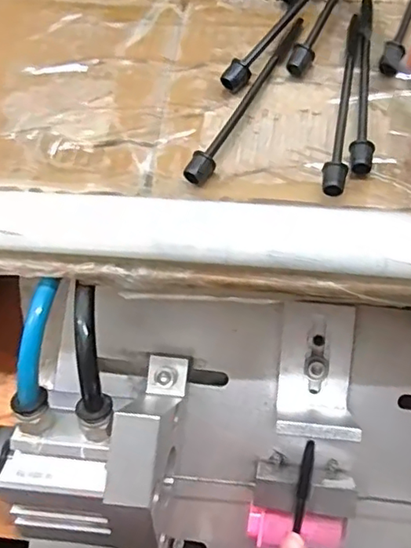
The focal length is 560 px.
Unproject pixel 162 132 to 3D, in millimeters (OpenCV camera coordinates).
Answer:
(-18, -65, 259)

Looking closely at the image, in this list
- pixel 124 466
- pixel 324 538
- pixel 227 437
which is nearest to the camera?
pixel 124 466

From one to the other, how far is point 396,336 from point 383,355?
13 millimetres

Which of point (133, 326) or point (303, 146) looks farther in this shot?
point (133, 326)

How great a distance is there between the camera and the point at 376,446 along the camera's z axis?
0.937 feet

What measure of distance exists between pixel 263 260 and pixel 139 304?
107 millimetres

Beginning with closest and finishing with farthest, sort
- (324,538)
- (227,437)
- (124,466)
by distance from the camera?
(124,466), (324,538), (227,437)

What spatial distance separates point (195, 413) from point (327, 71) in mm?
187

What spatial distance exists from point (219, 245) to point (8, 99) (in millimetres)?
135

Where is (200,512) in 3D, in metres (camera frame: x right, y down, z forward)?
(-0.001, 0.126, 0.297)

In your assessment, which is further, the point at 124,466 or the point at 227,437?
the point at 227,437

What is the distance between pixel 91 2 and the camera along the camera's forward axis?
0.295 meters

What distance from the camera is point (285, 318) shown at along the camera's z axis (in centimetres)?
28.9

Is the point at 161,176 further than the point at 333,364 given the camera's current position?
No

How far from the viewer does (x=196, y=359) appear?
11.90 inches

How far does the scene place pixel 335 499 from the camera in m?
0.257

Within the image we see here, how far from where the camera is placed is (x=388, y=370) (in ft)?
0.944

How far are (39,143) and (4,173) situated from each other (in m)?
0.021

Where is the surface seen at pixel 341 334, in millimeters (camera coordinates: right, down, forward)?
(73, 32, 287)

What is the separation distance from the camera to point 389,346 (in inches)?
11.38

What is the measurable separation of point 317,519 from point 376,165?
170mm

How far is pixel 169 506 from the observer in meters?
0.299

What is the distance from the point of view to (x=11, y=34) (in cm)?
29.5
